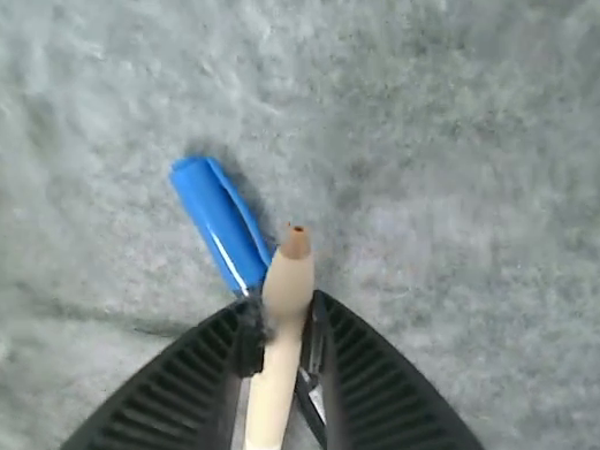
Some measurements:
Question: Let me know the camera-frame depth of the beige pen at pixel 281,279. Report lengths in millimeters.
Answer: 126

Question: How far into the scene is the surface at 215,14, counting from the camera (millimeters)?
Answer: 143

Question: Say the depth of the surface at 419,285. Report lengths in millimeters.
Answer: 160

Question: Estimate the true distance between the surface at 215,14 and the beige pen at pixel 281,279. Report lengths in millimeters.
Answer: 75

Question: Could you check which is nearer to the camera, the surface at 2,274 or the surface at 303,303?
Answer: surface at 303,303

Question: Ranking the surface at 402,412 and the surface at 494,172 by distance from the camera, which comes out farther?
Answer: surface at 494,172

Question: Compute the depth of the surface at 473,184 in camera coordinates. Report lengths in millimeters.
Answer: 149

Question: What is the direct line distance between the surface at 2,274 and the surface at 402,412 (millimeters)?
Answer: 146

